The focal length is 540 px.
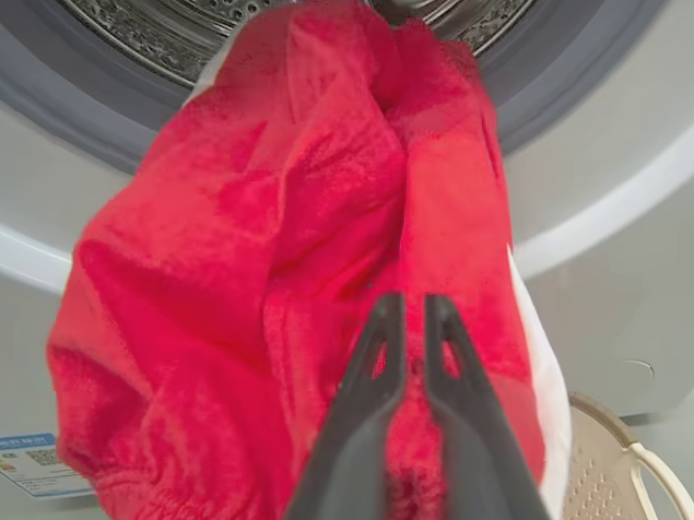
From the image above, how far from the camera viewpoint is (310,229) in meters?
0.143

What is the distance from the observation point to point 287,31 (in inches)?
7.40

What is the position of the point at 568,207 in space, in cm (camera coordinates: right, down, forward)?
(11.6, -2.8, 26.7)

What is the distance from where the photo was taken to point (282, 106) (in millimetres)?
167

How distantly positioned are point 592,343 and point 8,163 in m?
0.340

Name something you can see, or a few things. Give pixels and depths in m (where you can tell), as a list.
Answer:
- basket [613,509]
- garment [274,248]
- blue label [22,460]: 0.415 m

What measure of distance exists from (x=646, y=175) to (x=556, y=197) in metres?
0.045

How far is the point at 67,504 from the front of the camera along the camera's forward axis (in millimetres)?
431

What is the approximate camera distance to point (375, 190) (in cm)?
15.2

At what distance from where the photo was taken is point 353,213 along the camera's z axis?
0.150 meters

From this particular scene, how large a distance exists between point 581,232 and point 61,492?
0.425 meters

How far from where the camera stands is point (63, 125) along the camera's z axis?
23.2 cm

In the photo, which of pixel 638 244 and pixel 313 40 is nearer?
pixel 313 40

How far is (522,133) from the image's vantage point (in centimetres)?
23.5

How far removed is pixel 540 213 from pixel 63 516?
41.2 cm

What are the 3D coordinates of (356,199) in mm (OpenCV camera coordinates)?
(3, -17, 149)
